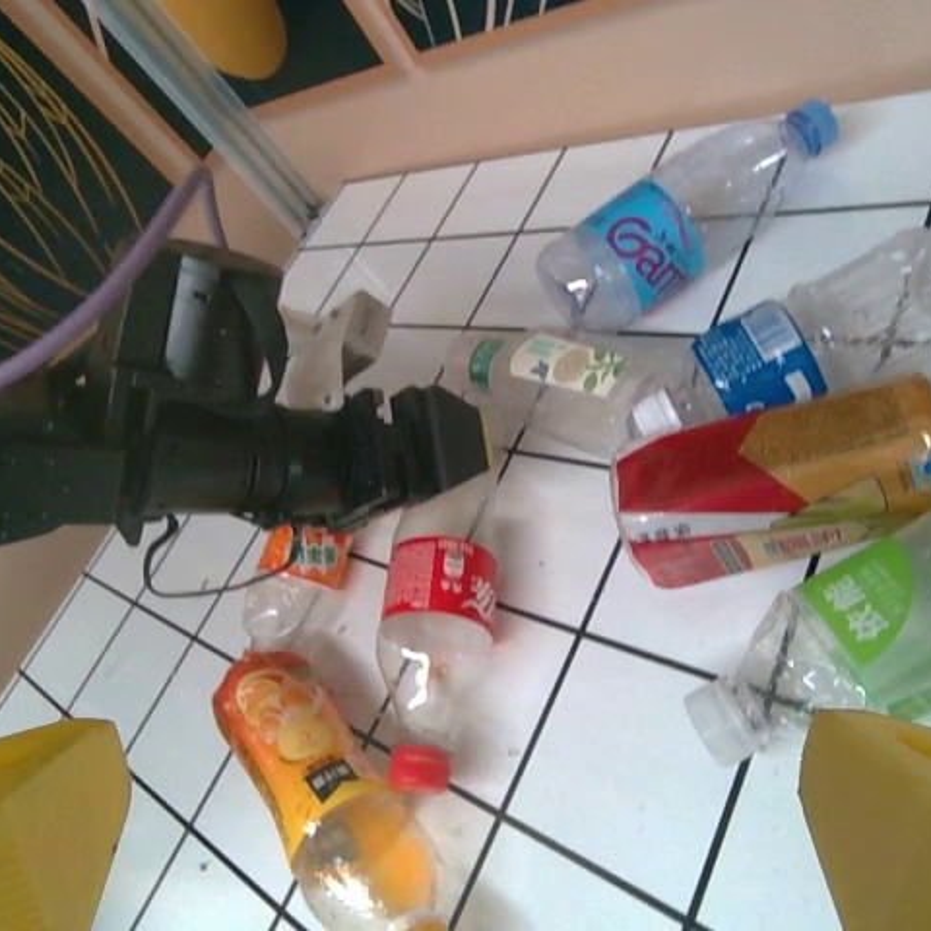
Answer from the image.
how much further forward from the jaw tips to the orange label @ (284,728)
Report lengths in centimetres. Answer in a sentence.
Along the tool axis, the orange label @ (284,728) sits beyond the tool tip by 23.4 cm.

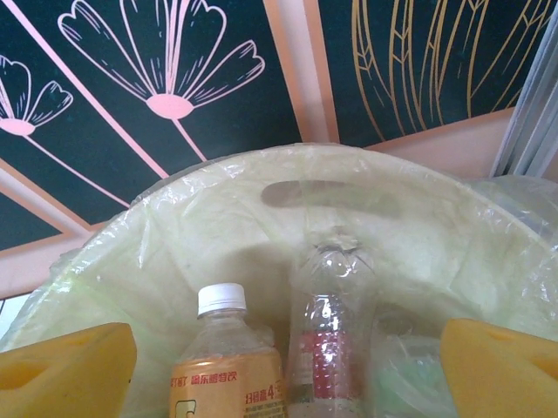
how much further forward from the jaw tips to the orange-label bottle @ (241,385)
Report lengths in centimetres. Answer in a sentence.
Along the tool axis, the orange-label bottle @ (241,385) sits beyond the tool tip by 5.1 cm.

